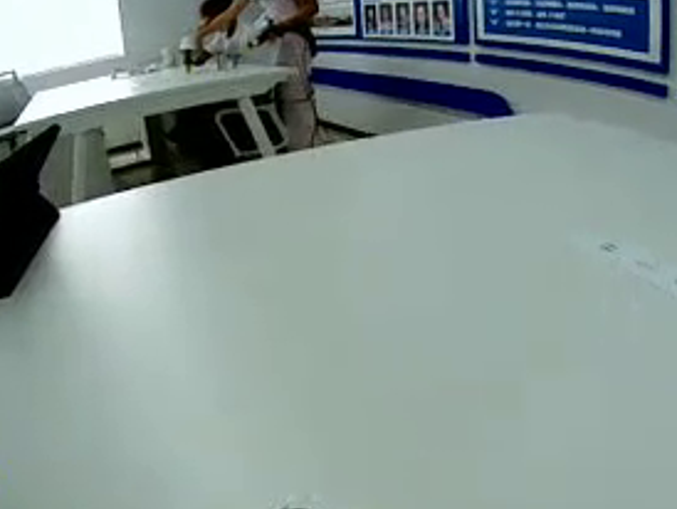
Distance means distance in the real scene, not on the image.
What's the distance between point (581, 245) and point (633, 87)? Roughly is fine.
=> Estimated: 199 centimeters.
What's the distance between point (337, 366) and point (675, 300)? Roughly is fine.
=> Estimated: 28 centimeters.
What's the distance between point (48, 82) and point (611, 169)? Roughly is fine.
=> Estimated: 429 centimeters.
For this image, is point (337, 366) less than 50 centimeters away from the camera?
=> yes
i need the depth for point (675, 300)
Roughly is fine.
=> About 35 centimeters.
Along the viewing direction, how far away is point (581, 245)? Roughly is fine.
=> Point (581, 245) sits about 45 centimeters away.
